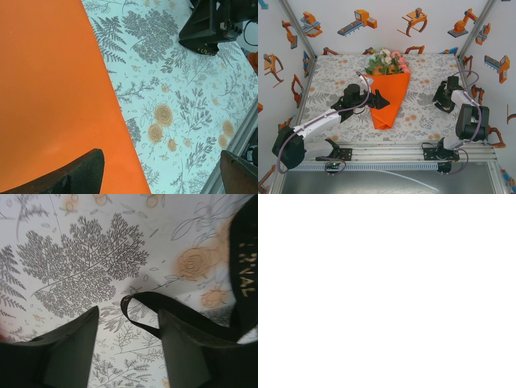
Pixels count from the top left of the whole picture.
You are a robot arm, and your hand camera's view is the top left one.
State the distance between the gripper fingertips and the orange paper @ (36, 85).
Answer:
Distance is 7.0 in.
